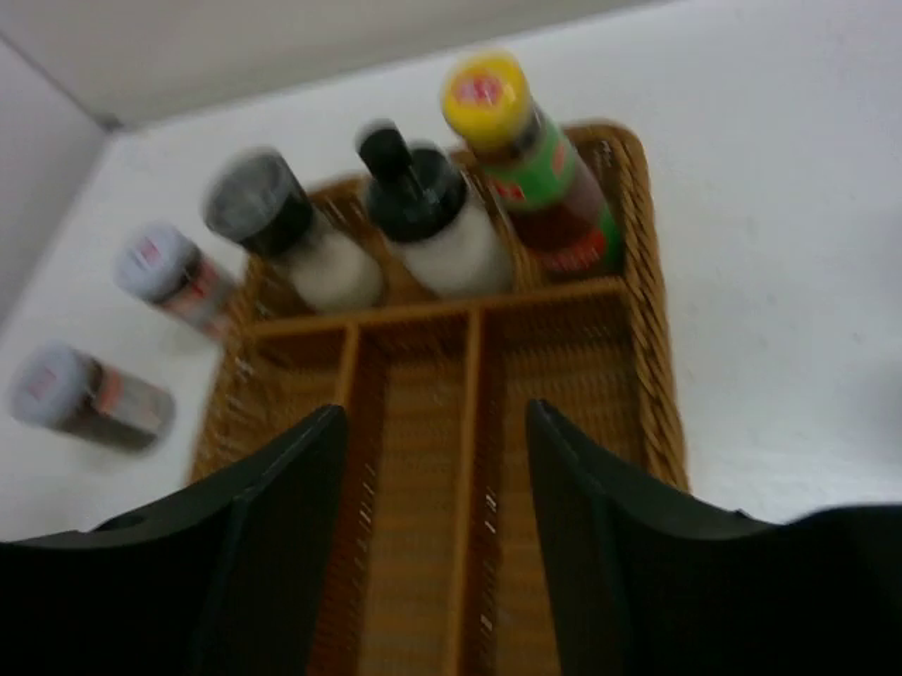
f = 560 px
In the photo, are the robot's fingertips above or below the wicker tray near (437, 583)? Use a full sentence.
The robot's fingertips appear above the wicker tray near (437, 583) in the photo.

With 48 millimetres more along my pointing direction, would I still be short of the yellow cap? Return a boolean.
true

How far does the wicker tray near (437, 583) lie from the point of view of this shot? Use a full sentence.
In this image, the depth of the wicker tray is roughly 314 millimetres.

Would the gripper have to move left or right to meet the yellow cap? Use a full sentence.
The lateral correction needed for the yellow cap is to the right.

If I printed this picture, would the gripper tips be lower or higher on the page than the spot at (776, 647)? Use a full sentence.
The gripper tips are higher in the picture.

